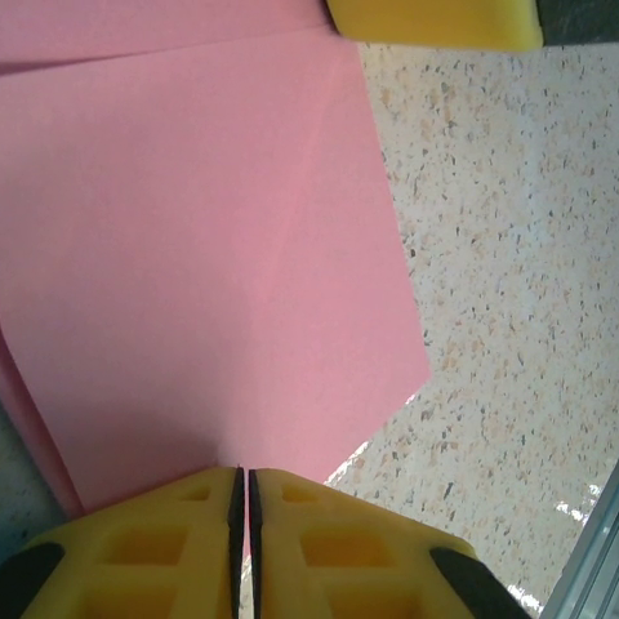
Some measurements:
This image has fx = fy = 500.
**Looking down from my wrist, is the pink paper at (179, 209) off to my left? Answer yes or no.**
yes

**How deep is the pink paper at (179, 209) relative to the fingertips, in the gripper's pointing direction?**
~1.4 centimeters

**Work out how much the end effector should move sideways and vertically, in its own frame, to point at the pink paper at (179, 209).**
left by 1.1 centimeters / up by 5.0 centimeters

